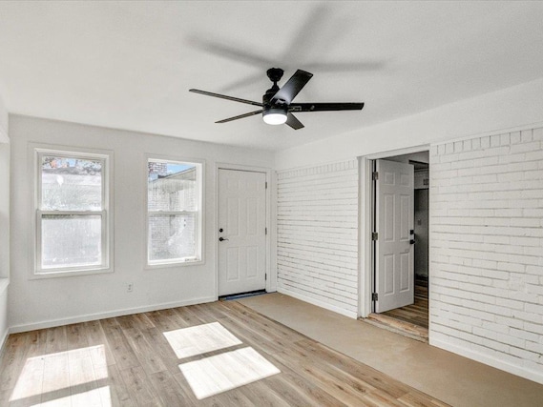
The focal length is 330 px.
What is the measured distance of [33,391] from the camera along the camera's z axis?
2.54m

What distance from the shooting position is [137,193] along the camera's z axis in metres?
4.42

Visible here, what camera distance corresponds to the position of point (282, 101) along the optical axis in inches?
91.6

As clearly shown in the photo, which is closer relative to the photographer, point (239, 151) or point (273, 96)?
point (273, 96)

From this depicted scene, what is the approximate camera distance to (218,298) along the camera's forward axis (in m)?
5.04

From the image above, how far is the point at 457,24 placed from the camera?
1.88m

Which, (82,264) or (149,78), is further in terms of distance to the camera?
(82,264)

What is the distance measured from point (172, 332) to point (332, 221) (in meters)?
2.47

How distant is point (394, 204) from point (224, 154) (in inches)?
104

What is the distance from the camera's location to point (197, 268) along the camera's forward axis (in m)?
4.88

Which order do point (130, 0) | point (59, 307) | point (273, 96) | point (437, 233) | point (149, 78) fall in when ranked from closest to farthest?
point (130, 0) < point (273, 96) < point (149, 78) < point (437, 233) < point (59, 307)

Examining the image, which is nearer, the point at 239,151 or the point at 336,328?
the point at 336,328

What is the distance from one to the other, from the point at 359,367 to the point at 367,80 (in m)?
2.47

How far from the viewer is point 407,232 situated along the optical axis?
15.2 feet

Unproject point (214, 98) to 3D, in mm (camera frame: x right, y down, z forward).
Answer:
(-540, -991, 3102)

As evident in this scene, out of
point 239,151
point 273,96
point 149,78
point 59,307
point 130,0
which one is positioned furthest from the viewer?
point 239,151

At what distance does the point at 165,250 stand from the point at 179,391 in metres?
2.45

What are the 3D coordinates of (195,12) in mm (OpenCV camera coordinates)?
(-419, -1050, 1807)

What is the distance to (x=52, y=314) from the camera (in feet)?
12.7

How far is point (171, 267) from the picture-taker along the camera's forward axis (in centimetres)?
466

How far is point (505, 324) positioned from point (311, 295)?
2565mm

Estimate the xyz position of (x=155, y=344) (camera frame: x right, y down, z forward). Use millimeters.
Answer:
(-1198, 1454, 3388)

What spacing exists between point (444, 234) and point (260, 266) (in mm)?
3060
